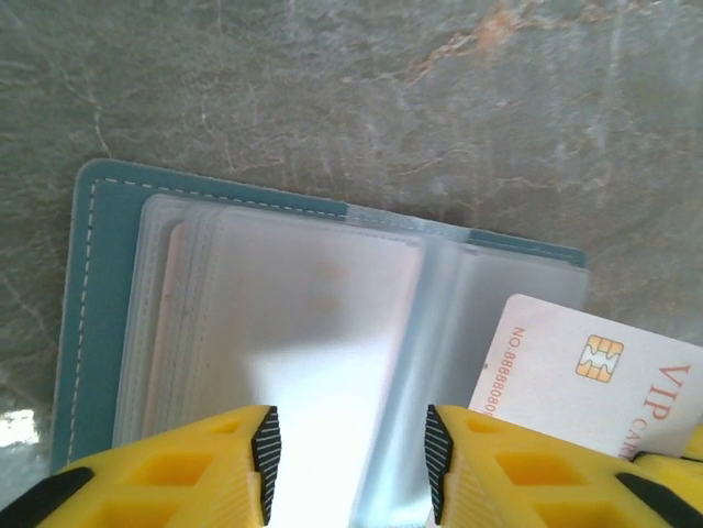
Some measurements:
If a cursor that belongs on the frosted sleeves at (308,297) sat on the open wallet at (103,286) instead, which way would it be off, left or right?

Left.

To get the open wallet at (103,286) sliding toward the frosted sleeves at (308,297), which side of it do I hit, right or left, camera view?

Left.

